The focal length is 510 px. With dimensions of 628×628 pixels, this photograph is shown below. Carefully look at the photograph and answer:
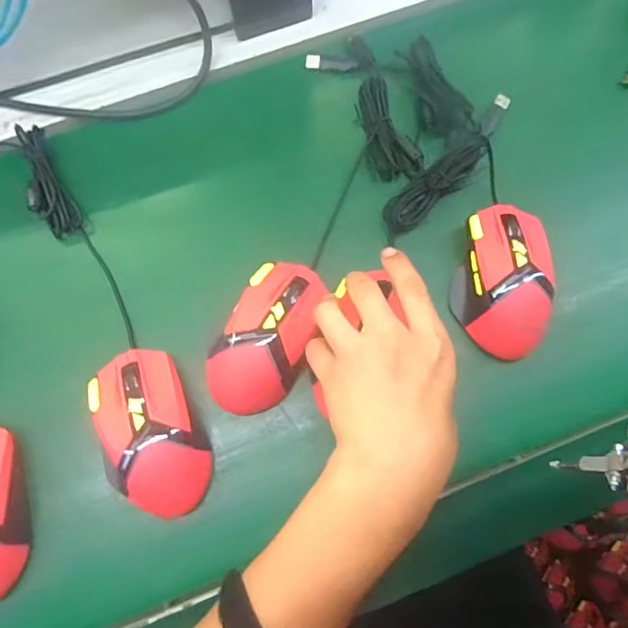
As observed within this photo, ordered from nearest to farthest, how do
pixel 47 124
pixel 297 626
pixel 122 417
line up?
pixel 297 626 → pixel 122 417 → pixel 47 124

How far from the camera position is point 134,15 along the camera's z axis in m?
0.470

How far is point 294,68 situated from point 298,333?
0.263 metres

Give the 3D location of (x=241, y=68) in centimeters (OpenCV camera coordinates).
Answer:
(-6.7, -22.8, 47.0)

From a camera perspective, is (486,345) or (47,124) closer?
(486,345)

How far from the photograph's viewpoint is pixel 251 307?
14.52 inches

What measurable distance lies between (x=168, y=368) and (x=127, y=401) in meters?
0.037

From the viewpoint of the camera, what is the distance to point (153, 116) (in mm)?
467

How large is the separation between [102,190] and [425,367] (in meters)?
0.345

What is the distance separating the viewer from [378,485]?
0.278m

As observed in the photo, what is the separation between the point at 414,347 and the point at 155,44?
0.408 metres

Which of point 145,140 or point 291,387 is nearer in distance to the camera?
point 291,387

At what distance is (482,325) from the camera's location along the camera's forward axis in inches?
15.33

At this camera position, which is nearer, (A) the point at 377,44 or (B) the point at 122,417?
(B) the point at 122,417

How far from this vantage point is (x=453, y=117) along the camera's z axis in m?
0.443

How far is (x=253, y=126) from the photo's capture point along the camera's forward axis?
0.495m

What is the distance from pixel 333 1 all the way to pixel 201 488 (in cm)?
46.4

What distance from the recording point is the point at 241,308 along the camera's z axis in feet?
1.216

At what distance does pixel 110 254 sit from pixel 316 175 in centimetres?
21.7

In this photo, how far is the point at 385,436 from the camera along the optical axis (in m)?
0.285

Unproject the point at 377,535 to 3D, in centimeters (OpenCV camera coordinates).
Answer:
(3.4, 12.0, 27.4)

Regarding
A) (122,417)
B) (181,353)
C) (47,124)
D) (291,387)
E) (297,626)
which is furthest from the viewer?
(181,353)

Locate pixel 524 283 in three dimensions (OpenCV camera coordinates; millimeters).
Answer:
(156, -22, 375)
